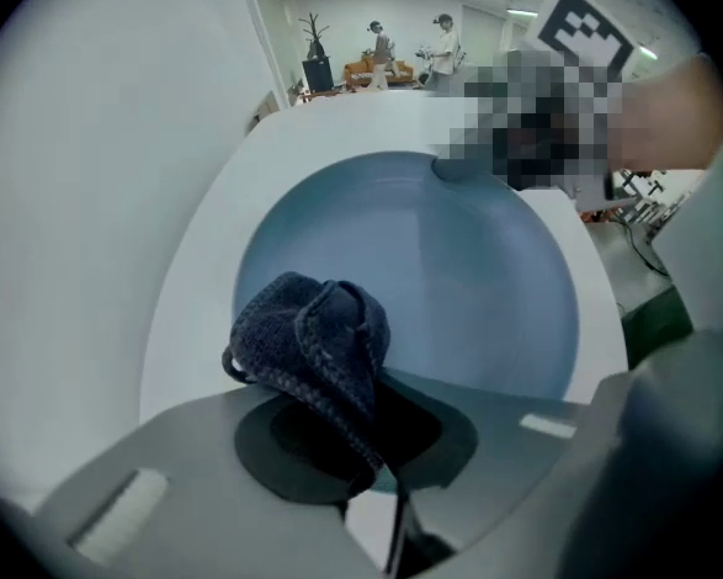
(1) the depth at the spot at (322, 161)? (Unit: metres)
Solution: ~0.253 metres.
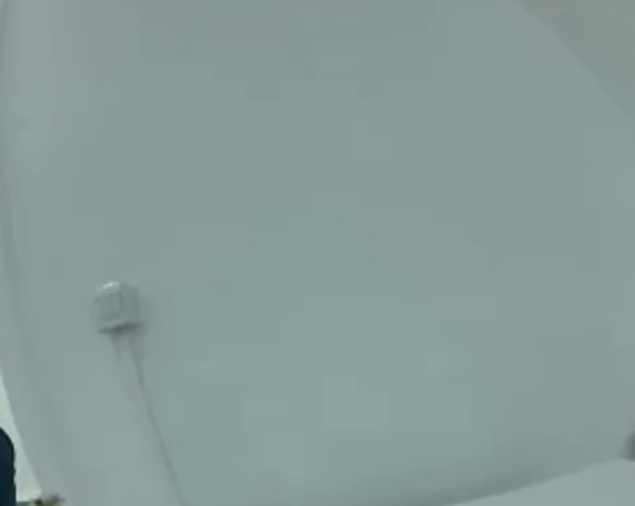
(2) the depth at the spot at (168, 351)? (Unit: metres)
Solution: ~0.625 metres.
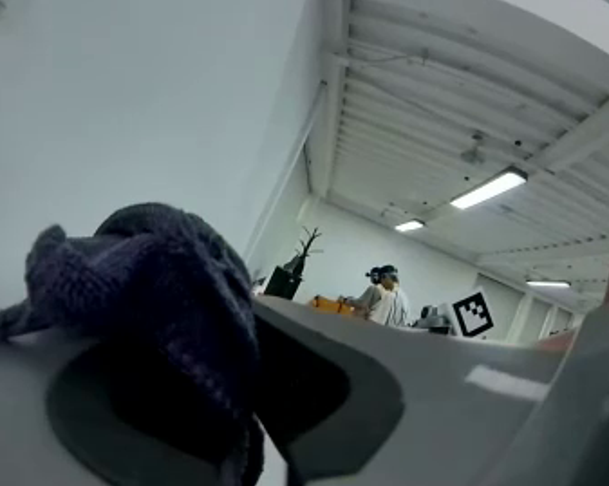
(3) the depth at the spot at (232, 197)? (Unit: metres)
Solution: ~1.235 metres.
